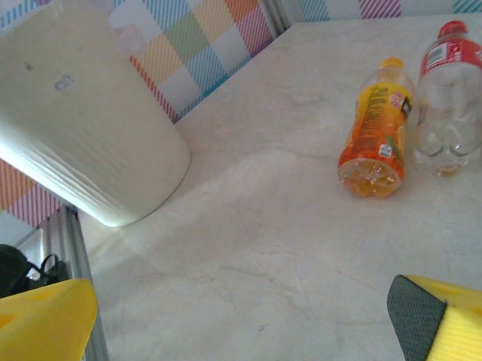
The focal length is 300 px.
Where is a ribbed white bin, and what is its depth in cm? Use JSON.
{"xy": [86, 129], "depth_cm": 39.0}
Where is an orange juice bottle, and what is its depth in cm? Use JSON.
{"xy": [372, 162], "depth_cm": 28.2}
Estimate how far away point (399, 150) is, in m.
0.294
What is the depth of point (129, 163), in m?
0.444
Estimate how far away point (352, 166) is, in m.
0.296
